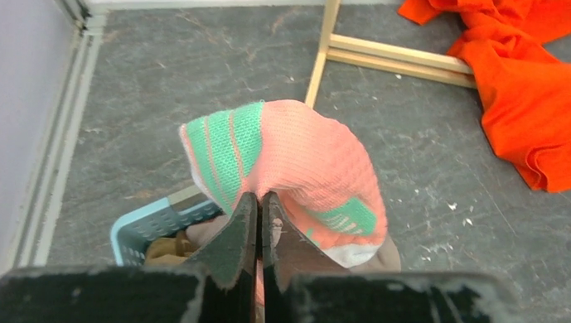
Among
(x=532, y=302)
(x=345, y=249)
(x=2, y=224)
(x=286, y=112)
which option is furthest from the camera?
(x=2, y=224)

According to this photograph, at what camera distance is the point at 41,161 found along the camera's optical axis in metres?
0.483

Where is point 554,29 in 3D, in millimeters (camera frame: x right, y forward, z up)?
(413, 567, 204)

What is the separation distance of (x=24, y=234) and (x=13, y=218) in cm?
3.5

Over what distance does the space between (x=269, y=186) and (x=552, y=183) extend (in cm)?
47.3

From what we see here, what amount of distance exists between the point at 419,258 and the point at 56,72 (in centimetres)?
59.9

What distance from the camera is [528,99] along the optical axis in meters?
0.469

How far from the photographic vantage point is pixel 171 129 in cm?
49.1

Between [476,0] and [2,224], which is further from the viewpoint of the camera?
[476,0]

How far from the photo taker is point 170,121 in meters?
0.497

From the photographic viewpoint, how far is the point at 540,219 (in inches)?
17.85

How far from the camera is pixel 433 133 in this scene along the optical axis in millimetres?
499

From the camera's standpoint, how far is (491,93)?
47.5 centimetres

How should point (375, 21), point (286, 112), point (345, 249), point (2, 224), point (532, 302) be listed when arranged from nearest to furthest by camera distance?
point (286, 112), point (345, 249), point (532, 302), point (2, 224), point (375, 21)

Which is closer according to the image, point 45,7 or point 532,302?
point 532,302

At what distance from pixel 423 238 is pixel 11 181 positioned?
0.542 m

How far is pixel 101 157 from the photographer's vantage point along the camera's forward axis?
0.471 meters

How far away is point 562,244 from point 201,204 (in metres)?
0.426

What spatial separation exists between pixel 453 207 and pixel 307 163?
36.7cm

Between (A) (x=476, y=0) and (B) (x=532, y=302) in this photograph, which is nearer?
(B) (x=532, y=302)

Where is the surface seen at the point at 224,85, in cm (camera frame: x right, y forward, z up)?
(-9.1, 52.3, 11.2)

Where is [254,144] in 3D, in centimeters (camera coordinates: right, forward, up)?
(-1.3, 15.0, 0.7)

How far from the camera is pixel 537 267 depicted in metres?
0.429
